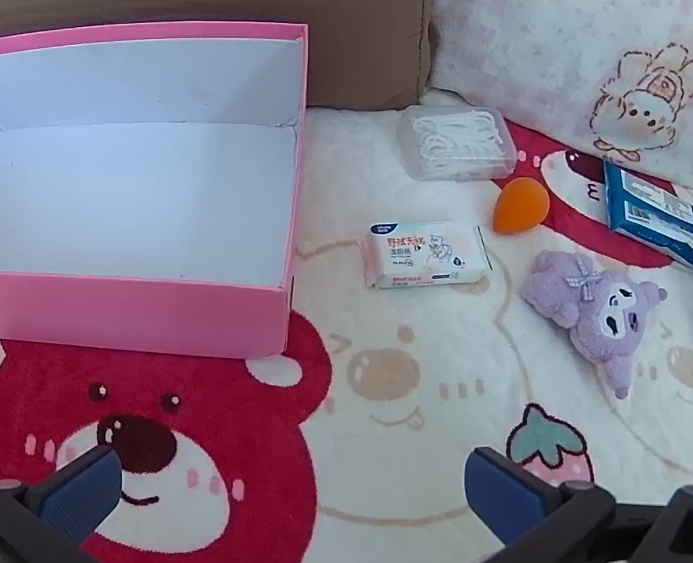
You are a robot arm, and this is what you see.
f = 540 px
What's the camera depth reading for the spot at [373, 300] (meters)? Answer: ~0.378 m
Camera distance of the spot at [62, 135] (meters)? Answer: ~0.412 m
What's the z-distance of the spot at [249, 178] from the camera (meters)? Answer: ~0.408 m
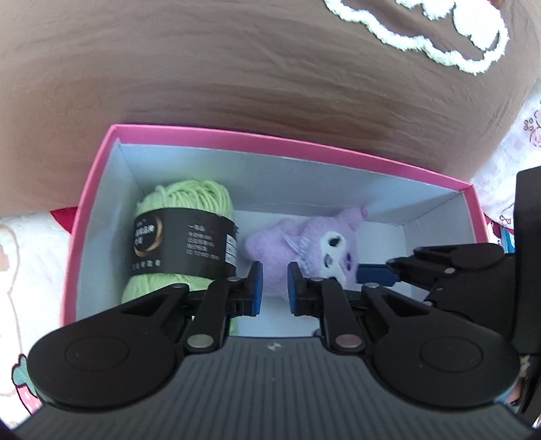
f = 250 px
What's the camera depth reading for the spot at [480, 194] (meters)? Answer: ~0.289 m
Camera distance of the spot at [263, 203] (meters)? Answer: ~0.216 m
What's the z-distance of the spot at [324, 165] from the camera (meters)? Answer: ~0.161 m
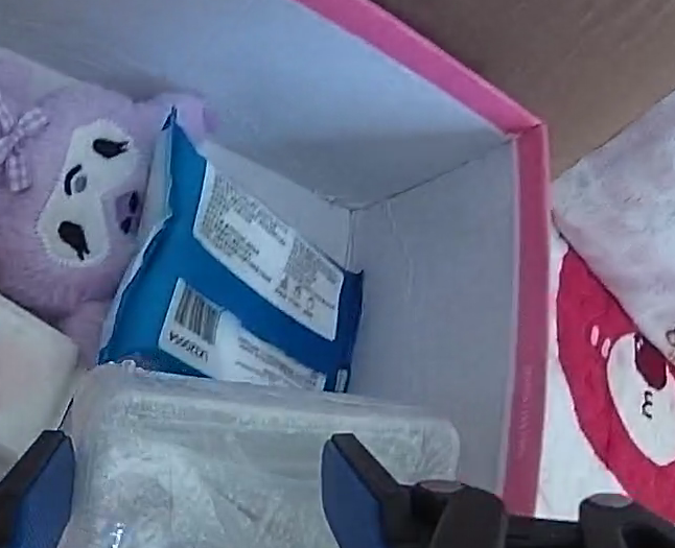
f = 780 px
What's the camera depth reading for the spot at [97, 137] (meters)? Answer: ~0.239 m
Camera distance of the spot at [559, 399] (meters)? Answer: ~0.427 m
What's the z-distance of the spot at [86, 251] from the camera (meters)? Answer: ~0.235 m
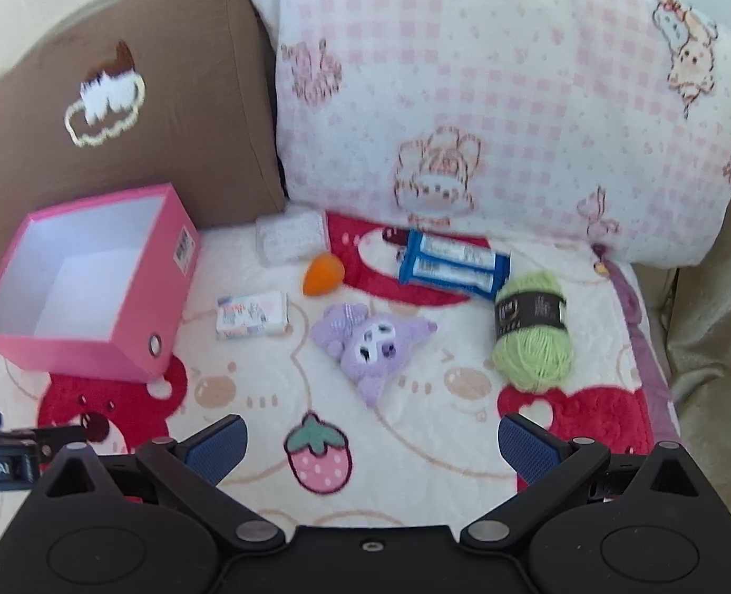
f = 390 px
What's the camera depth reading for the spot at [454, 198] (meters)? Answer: ~0.457 m
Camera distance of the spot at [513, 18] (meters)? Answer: ~0.296 m
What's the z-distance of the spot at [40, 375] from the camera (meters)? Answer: ~0.400 m
